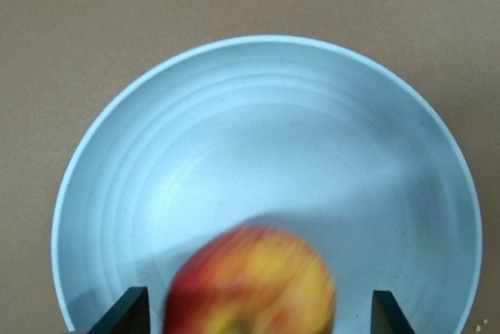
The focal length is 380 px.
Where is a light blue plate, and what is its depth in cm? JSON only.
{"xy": [285, 131], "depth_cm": 19.0}
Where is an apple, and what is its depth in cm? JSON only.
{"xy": [250, 302], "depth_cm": 14.0}
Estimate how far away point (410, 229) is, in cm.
19.5
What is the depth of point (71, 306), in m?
0.173
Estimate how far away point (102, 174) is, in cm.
17.7
